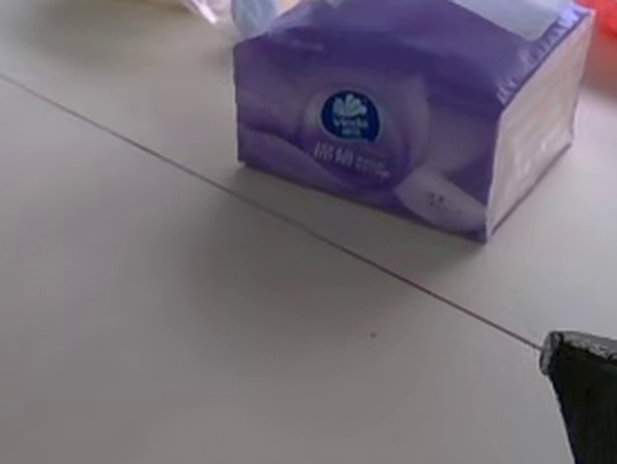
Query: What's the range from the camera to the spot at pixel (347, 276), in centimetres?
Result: 34 cm.
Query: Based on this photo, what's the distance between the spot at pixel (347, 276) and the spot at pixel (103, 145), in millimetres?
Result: 156 mm.
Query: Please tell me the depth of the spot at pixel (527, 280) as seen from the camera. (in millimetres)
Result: 336 mm.
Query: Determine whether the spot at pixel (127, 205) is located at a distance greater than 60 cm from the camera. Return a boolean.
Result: False
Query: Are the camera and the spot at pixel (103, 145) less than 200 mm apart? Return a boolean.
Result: False
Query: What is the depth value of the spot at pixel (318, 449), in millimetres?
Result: 275 mm.
